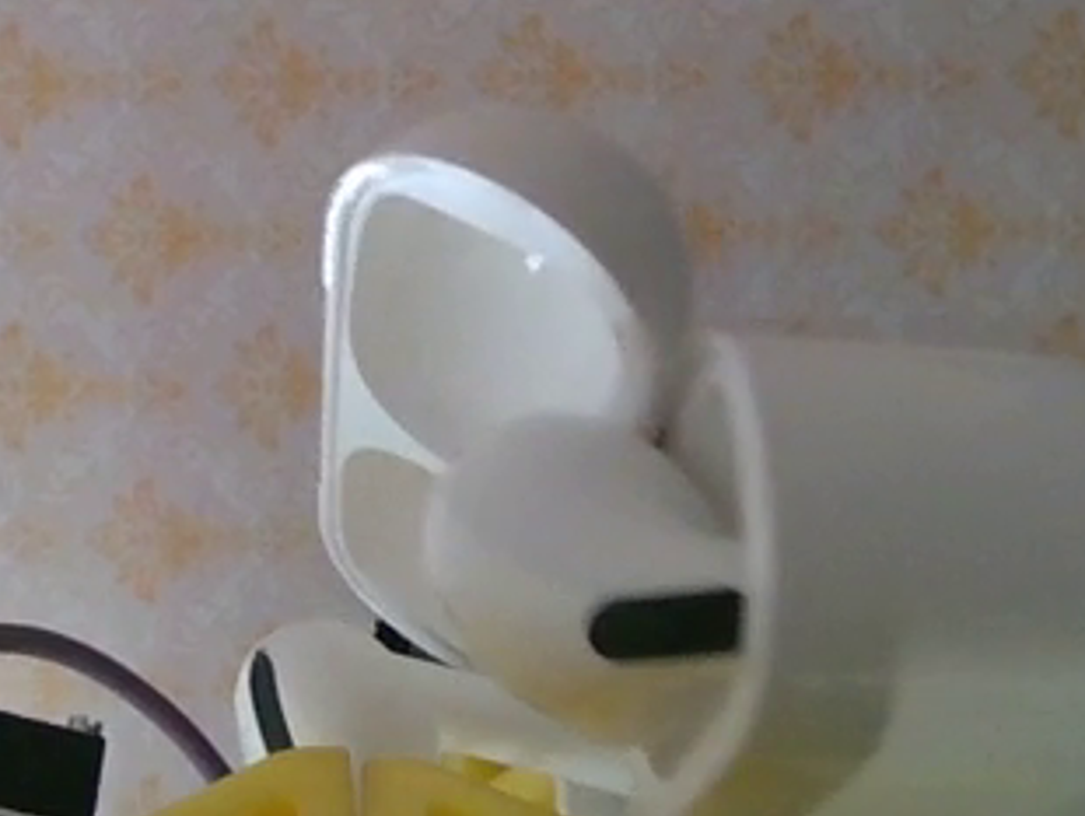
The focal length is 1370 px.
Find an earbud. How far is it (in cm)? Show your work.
Position in the image: (586, 565)
Edges: (466, 456), (708, 698)
Apparent size = sqrt((708 - 466)^2 + (698 - 456)^2) = 342 px
Actual size ≈ 1.7 cm
Depth = focal length * actual size / apparent size = 1370 * 1.7 / 342 = 6.8 cm
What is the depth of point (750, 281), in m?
0.636
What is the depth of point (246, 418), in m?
0.645
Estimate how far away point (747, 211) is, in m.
0.635
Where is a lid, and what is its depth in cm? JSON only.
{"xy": [509, 274], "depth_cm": 7.9}
